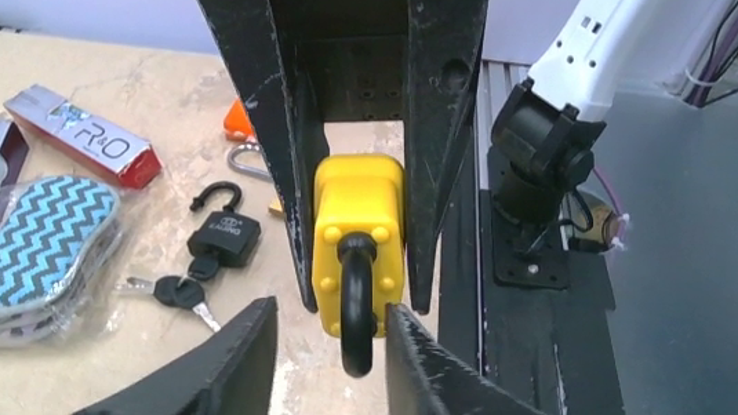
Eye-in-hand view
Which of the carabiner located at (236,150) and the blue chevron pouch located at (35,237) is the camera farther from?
The carabiner.
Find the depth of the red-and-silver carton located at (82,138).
Approx. 0.559 m.
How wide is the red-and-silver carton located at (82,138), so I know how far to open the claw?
Approx. 0.053 m.
